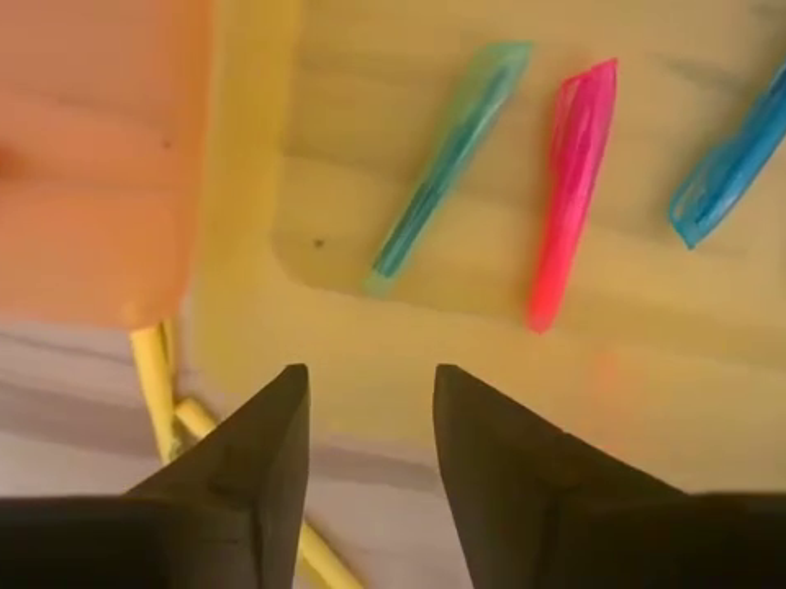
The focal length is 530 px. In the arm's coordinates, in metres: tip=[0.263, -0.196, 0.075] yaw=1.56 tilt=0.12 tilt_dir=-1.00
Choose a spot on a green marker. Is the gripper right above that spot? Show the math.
Green marker: at (452, 156)
Spot straight below the gripper: (377, 250)
Gap right in the picture ~ 0.023 m
Gap up in the picture ~ 0.033 m
Picture right, in the arm's axes = (cos(yaw), sin(yaw)) = (cos(1.56), sin(1.56)) = (0.011, 1.000)
Picture up, in the arm's axes = (-sin(yaw), cos(yaw)) = (-1.000, 0.011)
Move = gap right * picture right + gap up * picture up = 0.023 * (0.011, 1.000) + 0.033 * (-1.000, 0.011) = (-0.033, 0.023) m
Goal = tip + move = (0.263, -0.196) + (-0.033, 0.023) = (0.230, -0.173) m
Distance to move = sqrt((-0.033)**2 + 0.023**2) = 0.040 m
Lined up (within 0.02 m)? 0.040 >= 0.02, so no
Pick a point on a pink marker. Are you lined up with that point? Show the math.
Pink marker: at (573, 188)
Spot straight below the gripper: (377, 250)
Gap right in the picture ~ 0.060 m
Gap up in the picture ~ 0.025 m
Picture right, in the arm's axes = (cos(yaw), sin(yaw)) = (cos(1.56), sin(1.56)) = (0.011, 1.000)
Picture up, in the arm's axes = (-sin(yaw), cos(yaw)) = (-1.000, 0.011)
Move = gap right * picture right + gap up * picture up = 0.060 * (0.011, 1.000) + 0.025 * (-1.000, 0.011) = (-0.024, 0.060) m
Goal = tip + move = (0.263, -0.196) + (-0.024, 0.060) = (0.239, -0.136) m
Distance to move = sqrt((-0.024)**2 + 0.060**2) = 0.065 m
Lined up (within 0.02 m)? 0.065 >= 0.02, so no
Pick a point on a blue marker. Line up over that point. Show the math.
Blue marker: at (755, 131)
Spot straight below the gripper: (377, 250)
Gap right in the picture ~ 0.111 m
Gap up in the picture ~ 0.043 m
Picture right, in the arm's axes = (cos(yaw), sin(yaw)) = (cos(1.56), sin(1.56)) = (0.011, 1.000)
Picture up, in the arm's axes = (-sin(yaw), cos(yaw)) = (-1.000, 0.011)
Move = gap right * picture right + gap up * picture up = 0.111 * (0.011, 1.000) + 0.043 * (-1.000, 0.011) = (-0.042, 0.111) m
Goal = tip + move = (0.263, -0.196) + (-0.042, 0.111) = (0.221, -0.085) m
Distance to move = sqrt((-0.042)**2 + 0.111**2) = 0.119 m
Lined up to begin with (within 0.02 m)? 0.119 >= 0.02, so no
